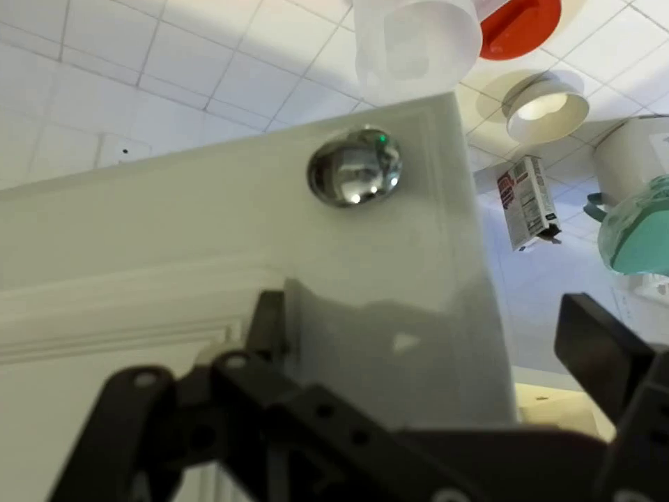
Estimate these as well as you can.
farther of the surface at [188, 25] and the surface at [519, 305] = The surface at [519, 305].
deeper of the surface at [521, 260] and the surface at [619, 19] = The surface at [521, 260].
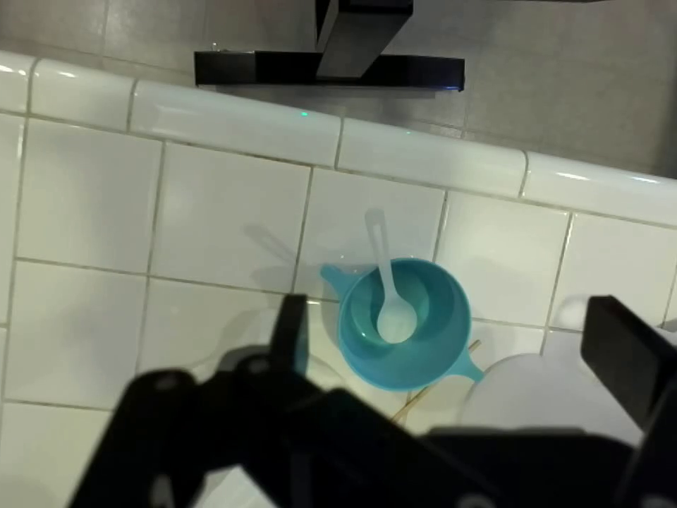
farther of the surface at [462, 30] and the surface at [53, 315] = The surface at [462, 30].
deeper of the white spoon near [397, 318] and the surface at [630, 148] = The surface at [630, 148].
